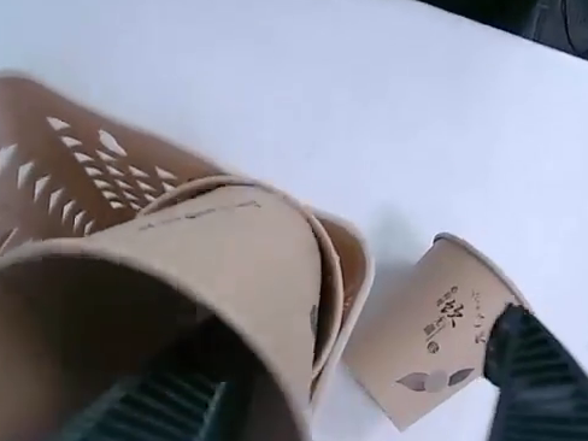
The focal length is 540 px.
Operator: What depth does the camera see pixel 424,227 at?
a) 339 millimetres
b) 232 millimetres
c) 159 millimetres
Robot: a
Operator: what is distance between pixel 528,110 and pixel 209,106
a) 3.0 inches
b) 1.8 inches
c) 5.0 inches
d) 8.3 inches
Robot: d
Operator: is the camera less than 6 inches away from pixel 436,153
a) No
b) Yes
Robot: a
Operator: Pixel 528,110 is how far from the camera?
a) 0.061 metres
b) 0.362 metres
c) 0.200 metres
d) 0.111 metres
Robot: b
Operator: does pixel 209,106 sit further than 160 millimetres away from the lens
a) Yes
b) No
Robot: a
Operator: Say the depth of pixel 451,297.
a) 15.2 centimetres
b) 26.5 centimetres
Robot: b
